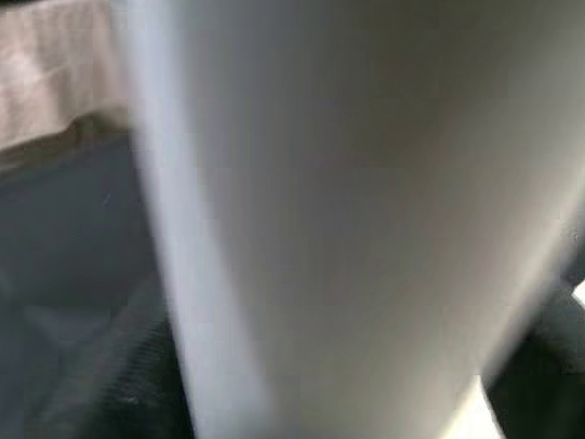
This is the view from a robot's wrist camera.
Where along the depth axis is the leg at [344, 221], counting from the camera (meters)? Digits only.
0.046
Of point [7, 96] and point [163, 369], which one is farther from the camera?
point [7, 96]
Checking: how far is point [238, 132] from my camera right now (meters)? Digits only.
0.044
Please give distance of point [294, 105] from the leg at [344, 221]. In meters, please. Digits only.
0.013
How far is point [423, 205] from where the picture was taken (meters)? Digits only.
0.044
